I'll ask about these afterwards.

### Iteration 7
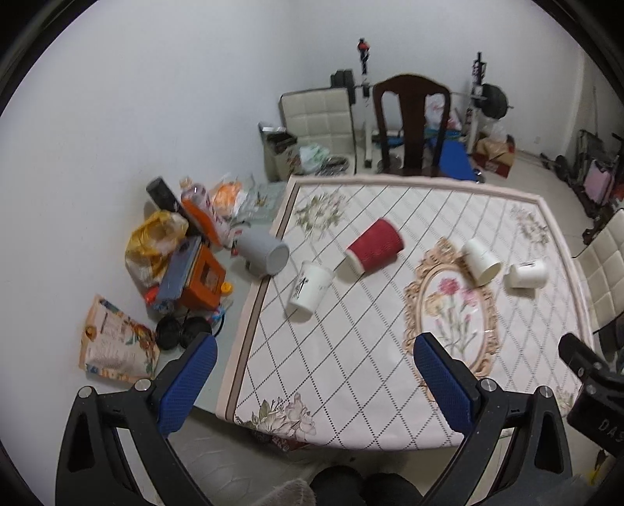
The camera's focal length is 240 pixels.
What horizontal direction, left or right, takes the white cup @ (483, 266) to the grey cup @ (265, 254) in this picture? left

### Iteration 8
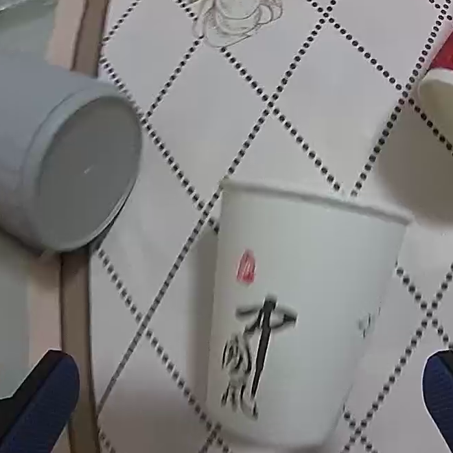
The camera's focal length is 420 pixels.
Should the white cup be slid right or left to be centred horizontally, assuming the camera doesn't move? left
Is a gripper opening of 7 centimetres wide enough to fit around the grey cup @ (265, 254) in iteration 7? no
